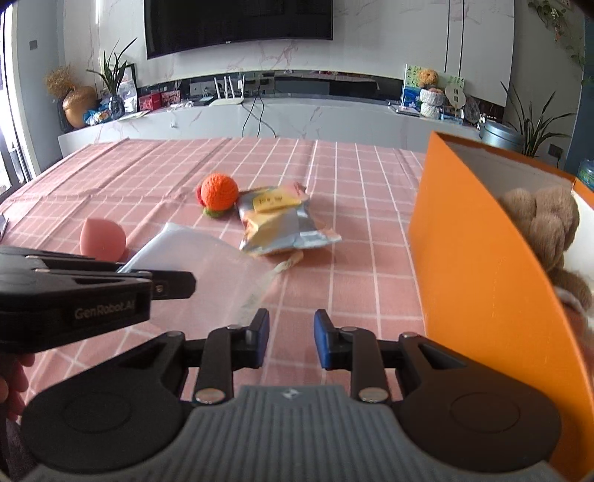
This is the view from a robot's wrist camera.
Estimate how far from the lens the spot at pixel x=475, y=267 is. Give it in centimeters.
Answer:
12.9 cm from the camera.
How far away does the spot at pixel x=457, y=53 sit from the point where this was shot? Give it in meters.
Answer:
The camera is 1.143 m from the spot at pixel x=457, y=53.
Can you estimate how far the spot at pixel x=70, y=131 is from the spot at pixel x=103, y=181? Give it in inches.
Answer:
The distance is about 85.6 in.
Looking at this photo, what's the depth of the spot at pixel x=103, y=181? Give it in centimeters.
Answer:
It's roughly 41.9 cm from the lens.
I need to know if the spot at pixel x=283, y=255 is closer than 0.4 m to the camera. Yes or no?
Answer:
yes
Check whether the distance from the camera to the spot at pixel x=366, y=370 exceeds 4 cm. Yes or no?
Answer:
yes
